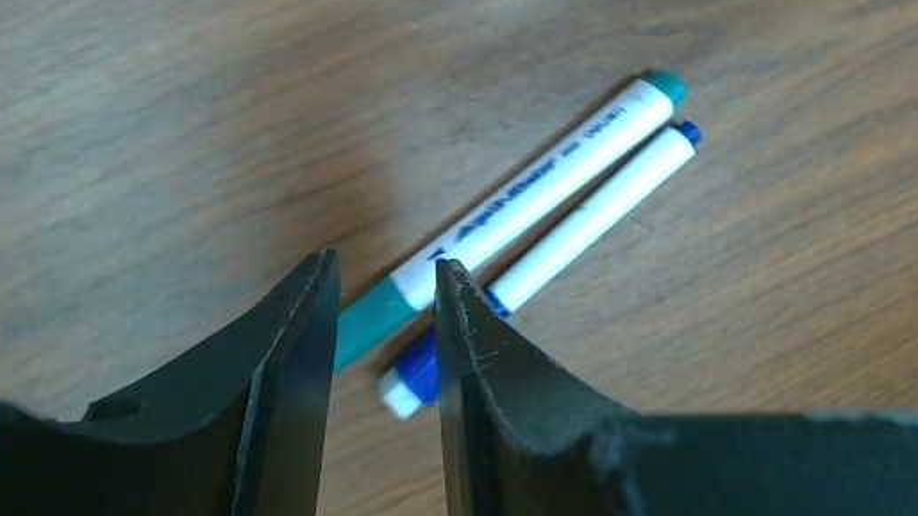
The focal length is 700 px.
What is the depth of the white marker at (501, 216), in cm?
18.3
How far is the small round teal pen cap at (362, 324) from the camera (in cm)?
19.0
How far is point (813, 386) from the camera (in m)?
0.215
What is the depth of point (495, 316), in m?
0.105
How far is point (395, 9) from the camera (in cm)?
18.0
